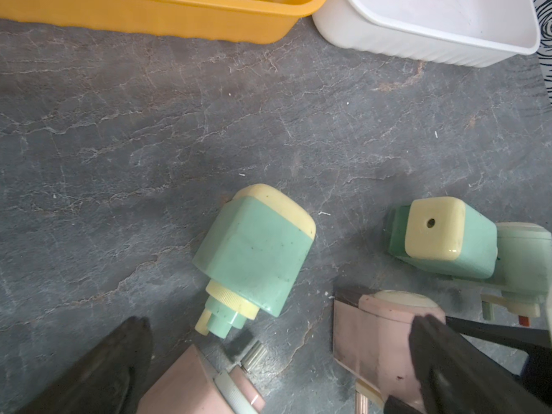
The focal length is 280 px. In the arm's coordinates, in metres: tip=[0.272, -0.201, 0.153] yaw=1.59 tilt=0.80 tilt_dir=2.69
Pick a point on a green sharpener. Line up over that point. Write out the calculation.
Green sharpener: pixel (257, 250)
Where the gripper would land: (224, 291)
Gap right in the picture ≈ 0.018 m
Gap up in the picture ≈ 0.021 m
Picture right, in the arm's axes = (cos(yaw), sin(yaw)) = (cos(1.59), sin(1.59)) = (-0.019, 1.000)
Picture up, in the arm's axes = (-sin(yaw), cos(yaw)) = (-1.000, -0.019)
Move = gap right × picture right + gap up × picture up = 0.018 × (-0.019, 1.000) + 0.021 × (-1.000, -0.019) = (-0.021, 0.018) m
New position = tip + move = (0.272, -0.201) + (-0.021, 0.018) = (0.251, -0.183) m
Length of the move = √((-0.021)² + 0.018²) = 0.028 m
Lined up before the move (within 0.02 m)? 0.028 ≥ 0.02, so no
